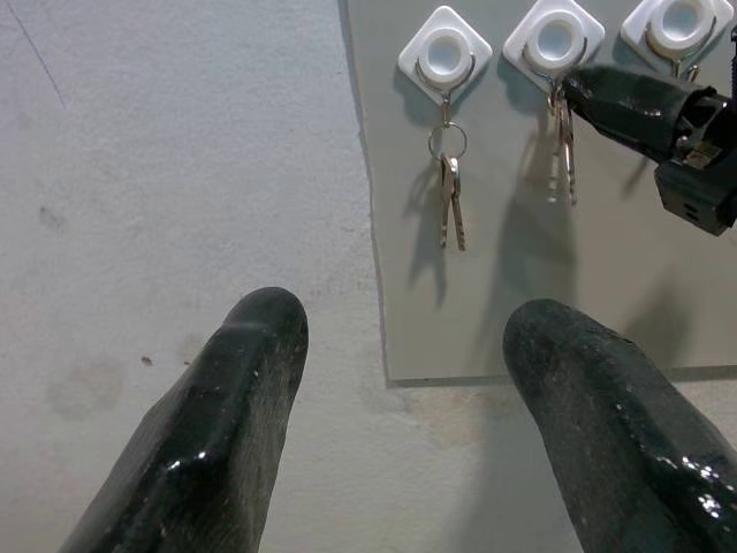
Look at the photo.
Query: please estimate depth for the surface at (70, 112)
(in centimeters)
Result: approx. 28.4 cm
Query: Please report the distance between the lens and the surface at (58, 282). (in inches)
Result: approx. 12.6 in
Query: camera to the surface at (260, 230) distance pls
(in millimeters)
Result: approx. 296 mm
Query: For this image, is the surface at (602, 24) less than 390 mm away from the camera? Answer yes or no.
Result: yes
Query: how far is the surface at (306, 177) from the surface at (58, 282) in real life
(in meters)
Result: approx. 0.192 m
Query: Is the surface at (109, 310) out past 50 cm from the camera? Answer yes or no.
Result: no
